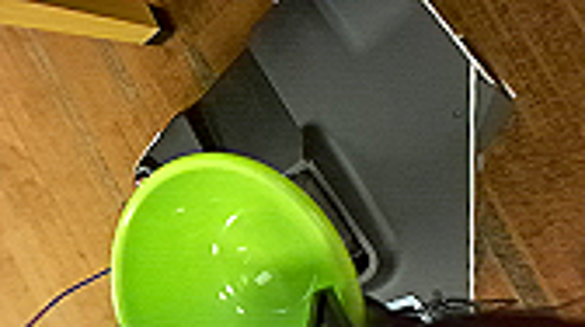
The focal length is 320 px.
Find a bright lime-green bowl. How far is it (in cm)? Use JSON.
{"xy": [228, 248], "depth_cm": 16.5}
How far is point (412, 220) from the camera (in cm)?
40.0
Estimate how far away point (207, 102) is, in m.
0.61
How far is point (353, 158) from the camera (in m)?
0.43
